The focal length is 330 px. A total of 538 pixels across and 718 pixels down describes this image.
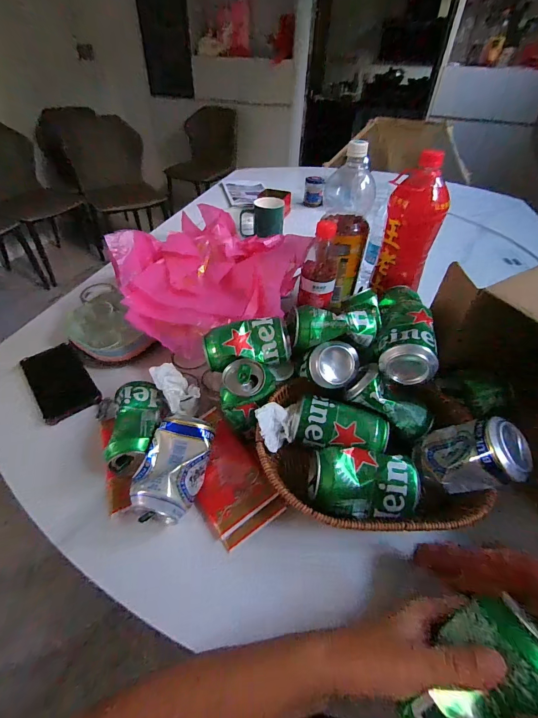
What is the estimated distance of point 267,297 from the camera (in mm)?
477

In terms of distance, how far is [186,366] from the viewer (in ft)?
1.529

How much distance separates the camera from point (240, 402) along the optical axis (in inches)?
15.40

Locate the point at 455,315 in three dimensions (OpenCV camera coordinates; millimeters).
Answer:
(256, -61, 453)

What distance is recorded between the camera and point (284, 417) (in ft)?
1.368

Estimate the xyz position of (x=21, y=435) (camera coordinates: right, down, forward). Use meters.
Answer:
(-0.339, 0.103, 0.451)

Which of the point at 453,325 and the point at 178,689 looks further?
the point at 453,325

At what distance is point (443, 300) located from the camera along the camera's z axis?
0.489 m

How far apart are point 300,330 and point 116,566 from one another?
1.069 feet

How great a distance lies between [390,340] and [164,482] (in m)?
0.300

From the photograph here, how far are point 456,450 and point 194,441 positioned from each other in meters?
0.298

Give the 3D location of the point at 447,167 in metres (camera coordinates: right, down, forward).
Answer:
(0.898, -0.969, 1.629)

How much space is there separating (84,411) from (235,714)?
38.1 centimetres

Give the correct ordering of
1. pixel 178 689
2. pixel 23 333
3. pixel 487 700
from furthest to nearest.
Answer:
pixel 23 333, pixel 178 689, pixel 487 700

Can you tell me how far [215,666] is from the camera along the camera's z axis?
0.276 metres

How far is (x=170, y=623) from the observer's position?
1.038 ft

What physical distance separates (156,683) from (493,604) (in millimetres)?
259

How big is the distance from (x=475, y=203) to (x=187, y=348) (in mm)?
1260

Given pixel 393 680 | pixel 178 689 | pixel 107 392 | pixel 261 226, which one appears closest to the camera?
pixel 393 680

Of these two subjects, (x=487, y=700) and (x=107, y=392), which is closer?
(x=487, y=700)

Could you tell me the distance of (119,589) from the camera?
33.8 centimetres

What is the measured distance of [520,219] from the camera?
43.49 inches

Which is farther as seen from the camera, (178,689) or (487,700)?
(178,689)
